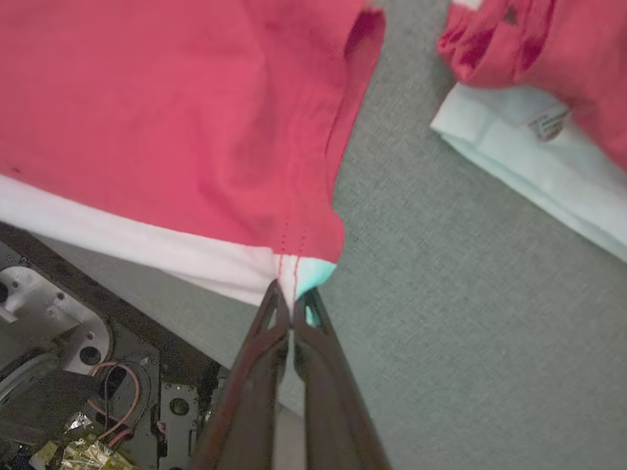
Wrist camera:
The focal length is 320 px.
Relative to the surface at (164, 71), how far back does the surface at (477, 387) sit?
[A] 19 mm
[B] 38 mm
[C] 10 mm
[D] 75 mm
-> B
Give me the depth of the surface at (610, 391).
[A] 186 mm
[B] 401 mm
-> A
depth of the surface at (441, 436)
[A] 186 mm
[B] 326 mm
-> A
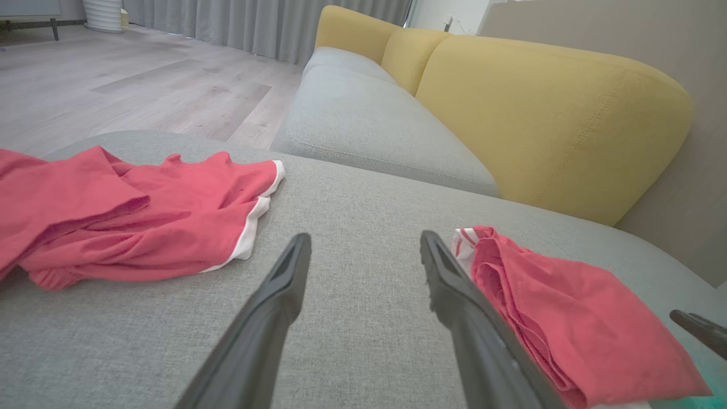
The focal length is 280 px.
Relative to the surface at (80, 165), how far back does the surface at (342, 189) sit?
[A] 307 mm
[B] 71 mm
[C] 148 mm
[D] 638 mm
-> C
Give me the depth of the surface at (262, 358).
[A] 128 mm
[B] 62 mm
-> B
depth of the surface at (77, 15)
[A] 2185 mm
[B] 497 mm
[C] 4582 mm
[D] 1042 mm
-> A
